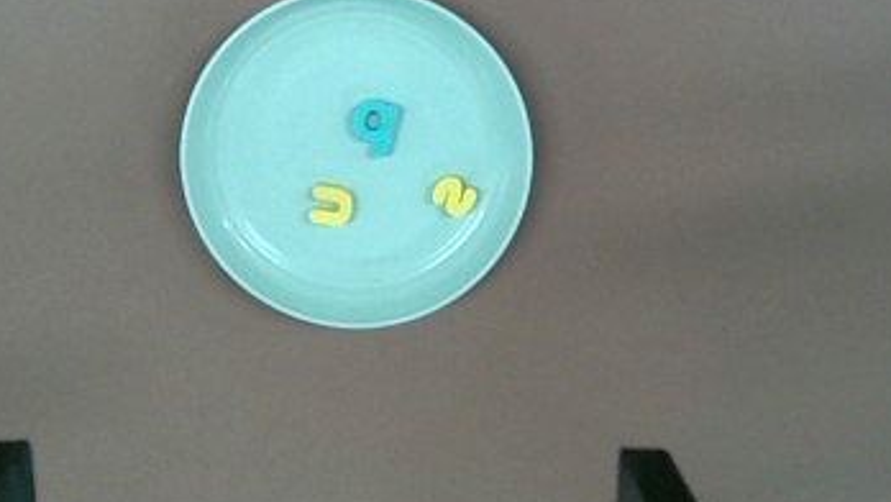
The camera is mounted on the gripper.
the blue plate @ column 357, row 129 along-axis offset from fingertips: 42 centimetres
